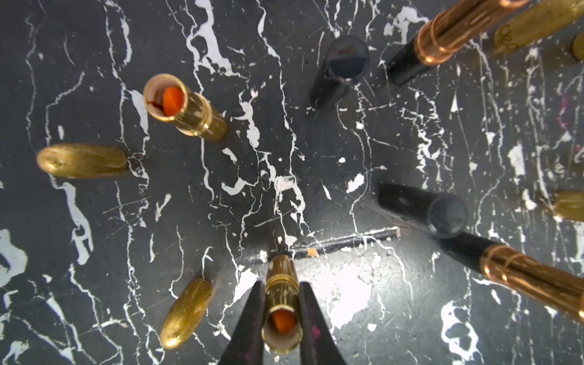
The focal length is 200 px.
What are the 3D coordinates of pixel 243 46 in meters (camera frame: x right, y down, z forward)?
(-0.027, -0.079, 0.131)

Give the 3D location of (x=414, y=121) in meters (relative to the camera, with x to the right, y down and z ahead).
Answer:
(0.086, -0.036, 0.136)

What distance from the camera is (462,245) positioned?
125mm

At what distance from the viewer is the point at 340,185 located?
137mm

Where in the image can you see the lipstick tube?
(280,268)

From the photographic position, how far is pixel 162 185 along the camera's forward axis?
0.135 meters

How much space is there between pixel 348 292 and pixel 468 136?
0.422 feet

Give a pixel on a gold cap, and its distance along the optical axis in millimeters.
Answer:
(186,312), 113 millimeters

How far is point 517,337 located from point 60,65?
0.354 m

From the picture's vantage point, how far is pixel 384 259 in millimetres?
140

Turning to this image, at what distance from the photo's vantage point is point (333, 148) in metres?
0.136

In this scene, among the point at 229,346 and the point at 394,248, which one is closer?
the point at 229,346

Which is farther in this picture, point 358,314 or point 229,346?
point 358,314

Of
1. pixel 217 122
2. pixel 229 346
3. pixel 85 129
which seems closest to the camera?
pixel 229 346

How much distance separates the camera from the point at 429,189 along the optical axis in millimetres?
138

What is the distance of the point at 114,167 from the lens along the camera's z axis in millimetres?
126

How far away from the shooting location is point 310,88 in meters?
0.133

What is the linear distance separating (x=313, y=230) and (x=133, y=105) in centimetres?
14.0

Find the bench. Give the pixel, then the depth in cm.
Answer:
(315, 151), 13.5 cm

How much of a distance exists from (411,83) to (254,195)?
4.92 inches
